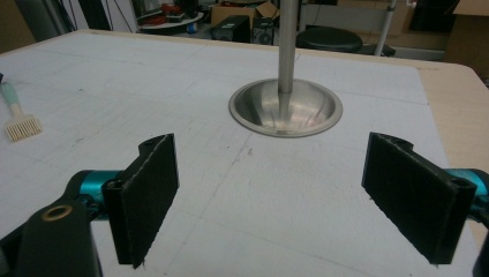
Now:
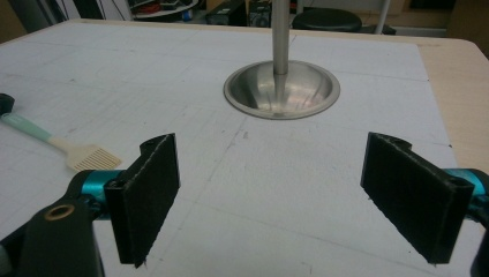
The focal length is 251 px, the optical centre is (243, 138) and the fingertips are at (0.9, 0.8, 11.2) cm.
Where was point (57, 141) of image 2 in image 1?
[64, 150]
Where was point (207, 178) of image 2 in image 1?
[211, 193]
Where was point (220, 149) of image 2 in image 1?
[225, 164]
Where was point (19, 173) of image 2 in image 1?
[26, 181]
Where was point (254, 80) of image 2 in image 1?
[258, 97]
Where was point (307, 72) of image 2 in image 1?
[310, 91]
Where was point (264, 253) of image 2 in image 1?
[267, 270]
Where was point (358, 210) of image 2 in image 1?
[360, 230]
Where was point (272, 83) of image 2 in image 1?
[277, 101]
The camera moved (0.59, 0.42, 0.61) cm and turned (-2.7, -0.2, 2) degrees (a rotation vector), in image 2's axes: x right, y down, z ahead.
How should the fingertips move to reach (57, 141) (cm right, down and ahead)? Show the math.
In image 1: (64, 150)
Lens distortion: small
Corrected for the turn = (64, 150) rotated by (2.7, 0.2, -2) degrees = (66, 144)
Disparity in x = 66 - 57 = 9 px, too small to triangulate
Depth ≈ 27.1 cm
Right of the camera ≈ -20.4 cm
Down from the camera ≈ 0.3 cm
From the fingertips = (right, down, depth) - fingertips = (-20.4, 0.3, 27.1) - (0.9, 0.8, 11.2) = (-21.3, -0.5, 15.9) cm
Between the fingers? no
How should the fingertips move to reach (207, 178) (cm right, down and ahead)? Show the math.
In image 1: (211, 193)
Lens distortion: small
Corrected for the turn = (211, 193) rotated by (2.7, 0.2, -2) degrees = (214, 182)
Disparity in x = 214 - 207 = 7 px, too small to triangulate
Depth ≈ 21.6 cm
Right of the camera = (x - centre x) * depth / focal length = (207 - 243) * 21.6 / 251 = -3.1 cm
Down from the camera = (y - centre y) * depth / focal length = (178 - 138) * 21.6 / 251 = 3.4 cm
From the fingertips = (right, down, depth) - fingertips = (-3.1, 3.4, 21.6) - (0.9, 0.8, 11.2) = (-4.0, 2.6, 10.4) cm
Between the fingers? no
